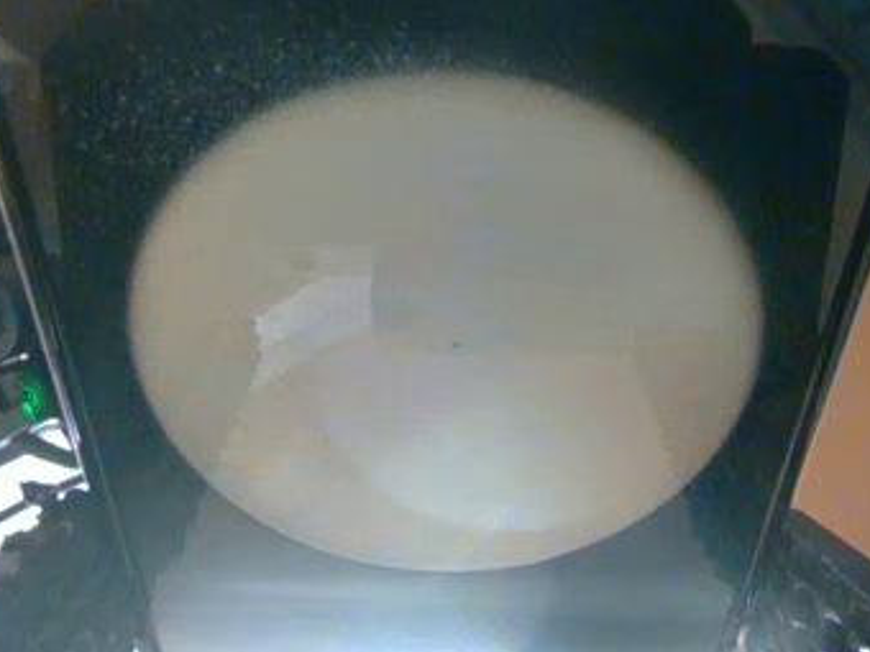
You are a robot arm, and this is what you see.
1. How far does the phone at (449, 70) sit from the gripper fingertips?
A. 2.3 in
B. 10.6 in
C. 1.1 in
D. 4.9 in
A. 2.3 in
